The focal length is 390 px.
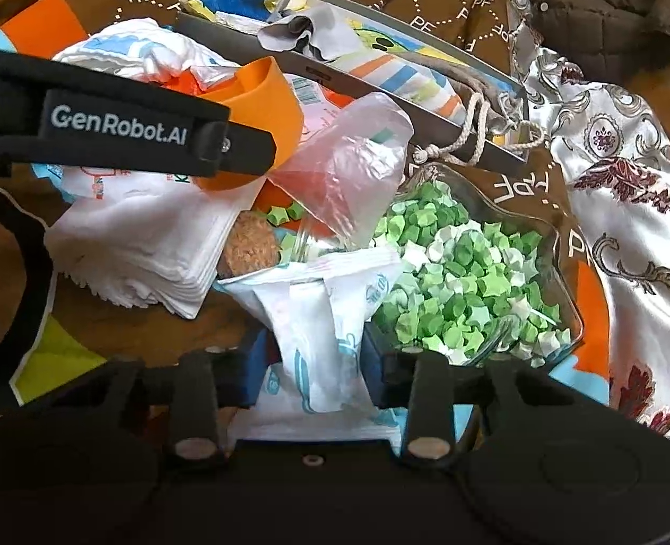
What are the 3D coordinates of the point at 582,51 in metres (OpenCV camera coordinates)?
(0.429, -0.376, 0.504)

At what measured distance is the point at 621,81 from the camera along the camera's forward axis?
1.553ft

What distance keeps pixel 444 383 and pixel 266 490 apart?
0.159 feet

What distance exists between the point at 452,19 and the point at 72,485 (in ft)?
1.740

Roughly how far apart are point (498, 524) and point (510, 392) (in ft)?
0.122

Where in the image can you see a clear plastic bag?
(350, 169)

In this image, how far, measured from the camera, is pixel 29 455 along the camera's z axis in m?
0.044

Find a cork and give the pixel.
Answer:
(249, 243)

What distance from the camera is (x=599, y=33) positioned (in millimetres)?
464

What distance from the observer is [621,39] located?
43.9 centimetres

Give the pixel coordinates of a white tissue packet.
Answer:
(318, 322)

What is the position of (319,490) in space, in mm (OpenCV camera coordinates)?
(-2, 31, 50)

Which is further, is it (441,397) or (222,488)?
(441,397)

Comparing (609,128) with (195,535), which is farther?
(609,128)

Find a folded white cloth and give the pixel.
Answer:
(143, 46)

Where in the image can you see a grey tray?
[427,118]

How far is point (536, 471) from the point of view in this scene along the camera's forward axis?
0.160 ft

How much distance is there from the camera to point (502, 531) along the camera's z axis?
0.130ft

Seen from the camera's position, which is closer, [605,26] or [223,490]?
[223,490]

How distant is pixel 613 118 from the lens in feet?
1.250

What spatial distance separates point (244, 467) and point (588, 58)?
744 millimetres

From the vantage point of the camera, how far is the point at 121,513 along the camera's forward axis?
0.130ft
